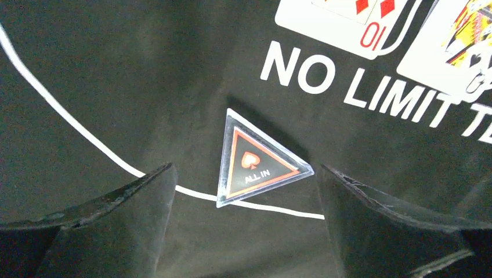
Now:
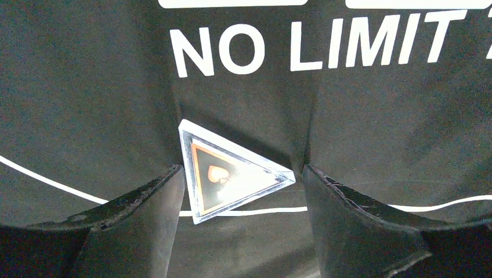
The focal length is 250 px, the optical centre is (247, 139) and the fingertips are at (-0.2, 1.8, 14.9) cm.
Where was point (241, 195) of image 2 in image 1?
[265, 182]
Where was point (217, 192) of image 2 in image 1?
[245, 177]
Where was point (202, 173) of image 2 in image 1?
[237, 157]
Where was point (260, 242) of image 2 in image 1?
[255, 238]
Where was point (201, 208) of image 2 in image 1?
[227, 191]
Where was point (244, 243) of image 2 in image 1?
[241, 236]
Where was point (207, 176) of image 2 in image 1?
[241, 161]
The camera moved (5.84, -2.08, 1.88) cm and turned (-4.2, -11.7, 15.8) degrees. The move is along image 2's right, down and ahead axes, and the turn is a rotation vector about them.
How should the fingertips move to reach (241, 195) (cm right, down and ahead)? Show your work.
In image 1: (265, 182)
Lens distortion: small
Without the rotation = (265, 182) rotated by (4.2, 11.7, -15.8) degrees = (326, 151)
Parallax in x = 326 - 241 = 85 px
Pixels from centre = 326 - 247 = 79 px
Depth = (focal length * move right - pixels from centre * move ahead) / parallax = (250 * 5.84 - 79 * 1.88) / 85 = (1460 - 148.52) / 85 = 1311.48 / 85 = 15.4 cm
Right of the camera = (x - centre x) * depth / focal length = (241 - 247) * 15.4 / 250 = -0.4 cm
Down from the camera = (y - centre y) * depth / focal length = (195 - 139) * 15.4 / 250 = 3.4 cm
From the fingertips = (right, down, depth) - fingertips = (-0.4, 3.4, 15.4) - (-0.2, 1.8, 14.9) = (-0.2, 1.6, 0.5) cm
Would closing now pinch that exact spot? maybe
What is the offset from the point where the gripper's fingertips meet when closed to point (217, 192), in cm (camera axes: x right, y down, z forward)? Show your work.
In image 1: (245, 177)
Lens distortion: small
Without the rotation = (245, 177) rotated by (4.2, 11.7, -15.8) degrees = (304, 151)
Parallax in x = 304 - 217 = 87 px
Pixels from centre = 304 - 247 = 57 px
Depth = (focal length * move right - pixels from centre * move ahead) / parallax = (250 * 5.84 - 57 * 1.88) / 87 = (1460 - 107.16) / 87 = 1352.84 / 87 = 15.5 cm
Right of the camera = (x - centre x) * depth / focal length = (217 - 247) * 15.5 / 250 = -1.9 cm
Down from the camera = (y - centre y) * depth / focal length = (192 - 139) * 15.5 / 250 = 3.3 cm
From the fingertips = (right, down, depth) - fingertips = (-1.9, 3.3, 15.5) - (-0.2, 1.8, 14.9) = (-1.7, 1.5, 0.6) cm
Would closing now pinch that exact spot? maybe
